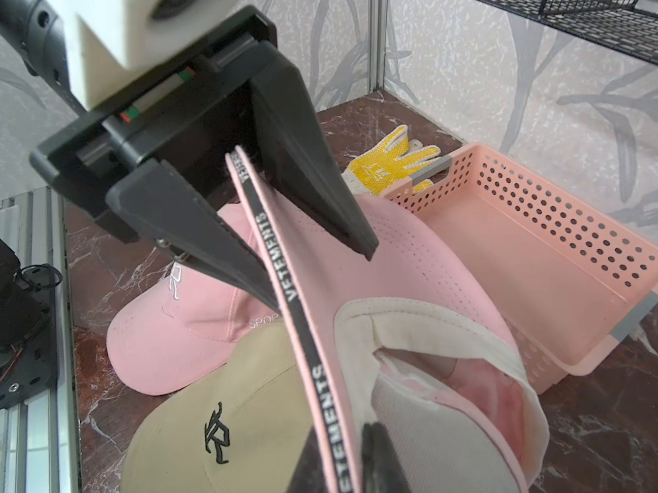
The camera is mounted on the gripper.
**Question:** Work out how far the gripper fingertips are from the pink cap at pixel (x=176, y=332). (Unit: cm)
**Answer:** Right now, the pink cap at pixel (x=176, y=332) is 36.8cm from the gripper tips.

